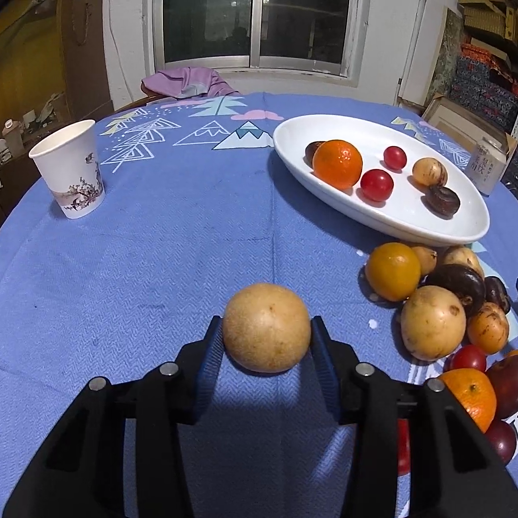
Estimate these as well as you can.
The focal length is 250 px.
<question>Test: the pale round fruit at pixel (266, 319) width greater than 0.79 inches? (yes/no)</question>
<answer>Yes.</answer>
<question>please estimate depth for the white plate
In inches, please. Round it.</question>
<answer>6 inches.</answer>
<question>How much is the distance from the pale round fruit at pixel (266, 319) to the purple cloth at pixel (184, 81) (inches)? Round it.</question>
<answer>43 inches.</answer>
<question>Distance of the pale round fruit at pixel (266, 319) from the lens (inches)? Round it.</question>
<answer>4 inches.</answer>
